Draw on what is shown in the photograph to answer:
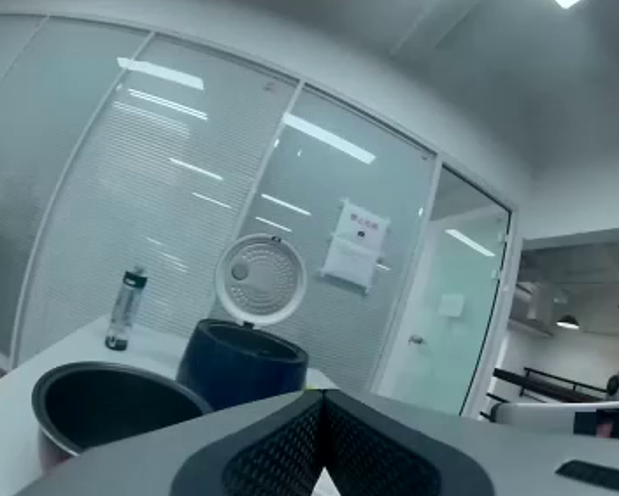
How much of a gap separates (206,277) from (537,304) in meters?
5.291

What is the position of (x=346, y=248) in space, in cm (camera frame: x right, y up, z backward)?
(21.8, 0.0, -156.1)

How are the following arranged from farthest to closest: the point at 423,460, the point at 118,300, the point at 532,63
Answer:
the point at 532,63
the point at 118,300
the point at 423,460

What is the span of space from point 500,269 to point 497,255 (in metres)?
0.140

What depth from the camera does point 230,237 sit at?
141.6cm

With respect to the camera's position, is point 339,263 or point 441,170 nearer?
point 339,263

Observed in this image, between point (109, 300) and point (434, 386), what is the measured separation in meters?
2.484

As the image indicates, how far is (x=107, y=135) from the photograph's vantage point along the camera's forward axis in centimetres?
129.6

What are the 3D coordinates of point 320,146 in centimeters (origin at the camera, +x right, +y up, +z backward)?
(6.2, 63.4, -159.6)

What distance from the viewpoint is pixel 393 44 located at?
5.718 feet

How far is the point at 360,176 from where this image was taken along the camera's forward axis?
64.50 inches

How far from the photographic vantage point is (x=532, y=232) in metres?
1.896

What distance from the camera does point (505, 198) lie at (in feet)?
6.386

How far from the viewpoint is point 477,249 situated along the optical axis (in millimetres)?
2037

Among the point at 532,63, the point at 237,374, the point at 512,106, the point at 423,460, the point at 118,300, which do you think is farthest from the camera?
the point at 512,106

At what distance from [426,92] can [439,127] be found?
31.3cm

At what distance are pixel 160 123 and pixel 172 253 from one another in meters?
0.774

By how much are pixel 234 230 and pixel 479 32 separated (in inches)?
96.64

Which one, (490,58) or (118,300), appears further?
(490,58)

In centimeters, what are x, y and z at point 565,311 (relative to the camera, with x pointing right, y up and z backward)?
(501.7, -119.8, -385.8)

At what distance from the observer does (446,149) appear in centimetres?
182.5

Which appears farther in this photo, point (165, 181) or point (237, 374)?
point (165, 181)

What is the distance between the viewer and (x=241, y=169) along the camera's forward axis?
1465 mm
